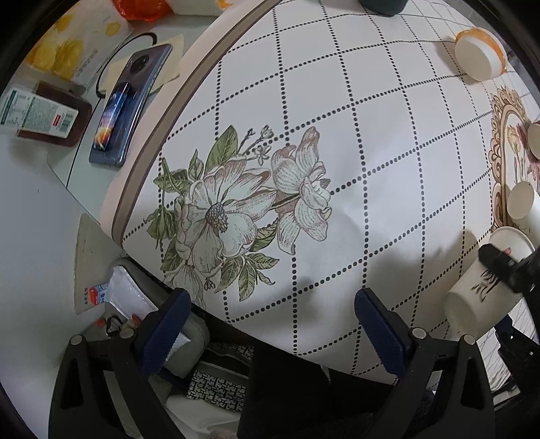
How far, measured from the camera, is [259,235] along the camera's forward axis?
187 mm

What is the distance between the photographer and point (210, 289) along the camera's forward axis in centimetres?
19.5

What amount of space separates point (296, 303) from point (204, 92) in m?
0.240

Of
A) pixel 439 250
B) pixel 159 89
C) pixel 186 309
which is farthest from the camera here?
pixel 159 89

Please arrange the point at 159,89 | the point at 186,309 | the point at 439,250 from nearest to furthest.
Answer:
the point at 186,309
the point at 439,250
the point at 159,89

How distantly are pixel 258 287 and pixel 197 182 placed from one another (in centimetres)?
11.7

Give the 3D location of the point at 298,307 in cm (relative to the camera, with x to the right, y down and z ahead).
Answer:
(2.5, 7.5, 18.7)

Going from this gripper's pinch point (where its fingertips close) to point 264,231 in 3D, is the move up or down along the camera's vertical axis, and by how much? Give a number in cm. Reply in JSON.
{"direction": "up", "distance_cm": 3.3}

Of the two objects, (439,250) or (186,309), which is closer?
(186,309)

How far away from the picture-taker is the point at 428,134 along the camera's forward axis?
15.7 centimetres

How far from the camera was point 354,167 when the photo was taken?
172 millimetres

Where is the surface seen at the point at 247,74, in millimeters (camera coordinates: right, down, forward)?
(-26, -165, 175)

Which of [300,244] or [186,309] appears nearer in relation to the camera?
[186,309]

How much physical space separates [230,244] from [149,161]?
133 millimetres

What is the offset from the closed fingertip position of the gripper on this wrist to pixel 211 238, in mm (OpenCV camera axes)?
(-57, -26, 62)

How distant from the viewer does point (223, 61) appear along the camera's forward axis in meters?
0.176

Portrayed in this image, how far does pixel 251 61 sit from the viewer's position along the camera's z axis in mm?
173

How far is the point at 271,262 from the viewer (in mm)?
187

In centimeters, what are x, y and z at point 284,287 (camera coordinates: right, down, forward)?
(1.2, 5.4, 18.7)

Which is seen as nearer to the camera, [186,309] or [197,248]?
[186,309]

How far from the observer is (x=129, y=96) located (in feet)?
0.595

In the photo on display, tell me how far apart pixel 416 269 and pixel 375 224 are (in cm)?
6.9

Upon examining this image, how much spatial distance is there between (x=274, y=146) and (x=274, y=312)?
0.512ft

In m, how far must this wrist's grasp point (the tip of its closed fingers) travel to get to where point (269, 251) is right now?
0.058

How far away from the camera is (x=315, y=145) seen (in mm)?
175

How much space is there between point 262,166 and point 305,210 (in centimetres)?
5.5

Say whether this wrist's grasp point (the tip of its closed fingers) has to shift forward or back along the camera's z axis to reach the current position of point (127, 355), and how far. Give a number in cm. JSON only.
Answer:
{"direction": "back", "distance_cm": 8.2}
